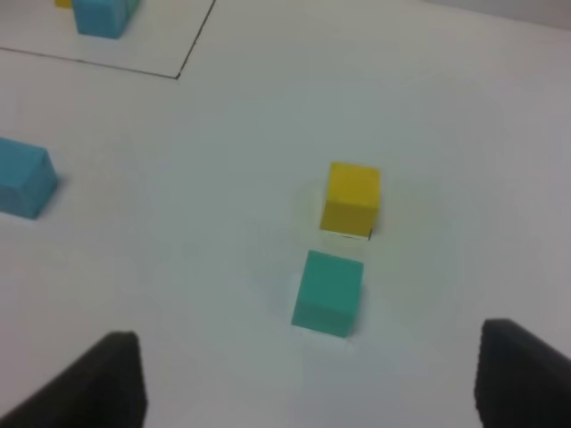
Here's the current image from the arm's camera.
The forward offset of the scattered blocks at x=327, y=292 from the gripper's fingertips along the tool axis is 211 millimetres.
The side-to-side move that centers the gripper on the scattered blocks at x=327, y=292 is 26 millimetres to the right.
